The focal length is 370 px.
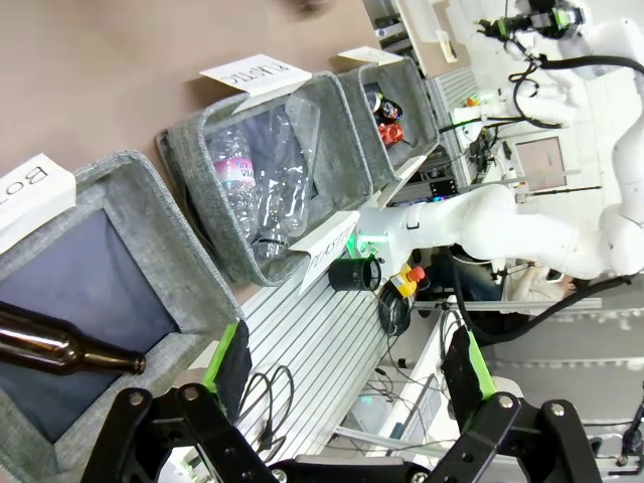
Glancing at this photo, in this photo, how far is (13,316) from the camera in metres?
0.249

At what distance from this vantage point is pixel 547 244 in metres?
0.646

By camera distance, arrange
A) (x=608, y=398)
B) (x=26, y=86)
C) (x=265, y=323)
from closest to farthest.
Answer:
(x=26, y=86) → (x=265, y=323) → (x=608, y=398)

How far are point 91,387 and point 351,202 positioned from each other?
1.551 ft

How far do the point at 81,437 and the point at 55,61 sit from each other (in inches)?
16.19

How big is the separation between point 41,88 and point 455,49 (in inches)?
87.66

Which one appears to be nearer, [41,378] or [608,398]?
[41,378]

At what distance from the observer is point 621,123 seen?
1939mm

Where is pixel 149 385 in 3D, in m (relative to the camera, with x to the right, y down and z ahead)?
(-0.180, 0.145, 0.332)

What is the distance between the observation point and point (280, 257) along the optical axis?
18.92 inches

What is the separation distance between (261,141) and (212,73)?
13.7cm

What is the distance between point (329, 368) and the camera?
85.3cm

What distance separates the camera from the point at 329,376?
85.0 cm

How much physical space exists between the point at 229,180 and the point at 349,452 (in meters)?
0.743

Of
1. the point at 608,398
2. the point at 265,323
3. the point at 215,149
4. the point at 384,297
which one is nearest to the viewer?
the point at 215,149

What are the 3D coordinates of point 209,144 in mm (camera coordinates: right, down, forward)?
(-150, -137, 459)

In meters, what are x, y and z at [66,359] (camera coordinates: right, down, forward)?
(-0.247, 0.109, 0.281)

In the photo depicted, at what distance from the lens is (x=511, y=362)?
2.320 metres

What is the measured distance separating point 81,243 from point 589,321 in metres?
2.946

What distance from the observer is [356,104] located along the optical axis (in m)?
0.606

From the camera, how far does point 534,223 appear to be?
66.8 cm

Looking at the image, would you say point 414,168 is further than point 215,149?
Yes

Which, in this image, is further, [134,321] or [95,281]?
[134,321]
